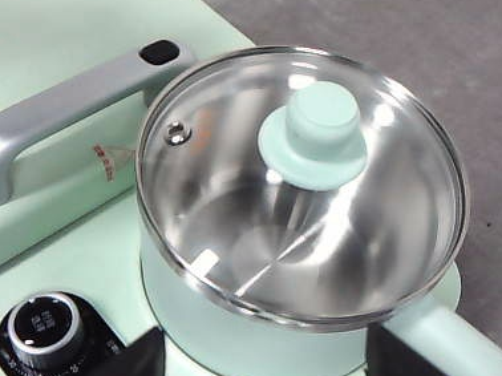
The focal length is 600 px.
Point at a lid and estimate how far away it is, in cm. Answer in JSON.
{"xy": [278, 137], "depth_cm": 25.7}
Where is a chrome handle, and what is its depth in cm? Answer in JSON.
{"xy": [28, 122], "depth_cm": 29.3}
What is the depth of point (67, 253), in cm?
33.5
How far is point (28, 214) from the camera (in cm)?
31.4
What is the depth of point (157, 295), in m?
0.298
